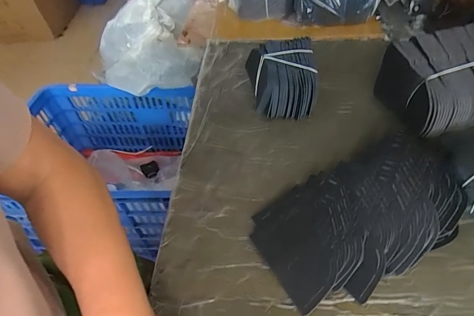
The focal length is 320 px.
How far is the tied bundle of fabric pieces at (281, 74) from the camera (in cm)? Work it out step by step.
Endpoints: (282, 40), (282, 119)
True size ≈ 13.2 cm
Size in the image = 119 - 40 = 79 px
Distance = focal length * true size / size in the image = 320 * 13.2 / 79 = 53.5 cm
